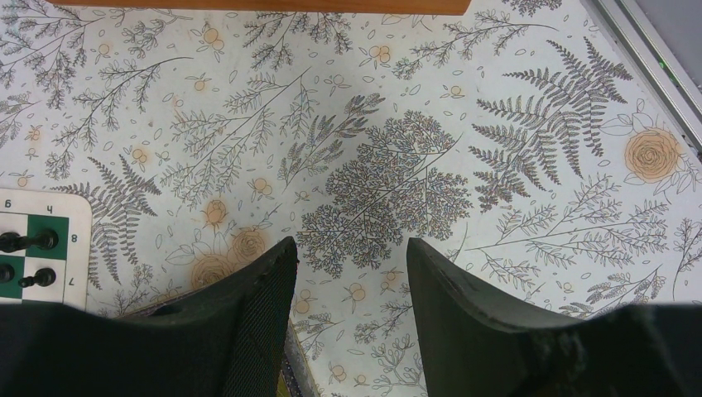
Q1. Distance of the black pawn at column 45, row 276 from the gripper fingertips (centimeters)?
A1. 30 cm.

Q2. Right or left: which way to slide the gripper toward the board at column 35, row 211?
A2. Left.

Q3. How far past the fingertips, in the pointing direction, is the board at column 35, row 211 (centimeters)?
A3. 11 cm.

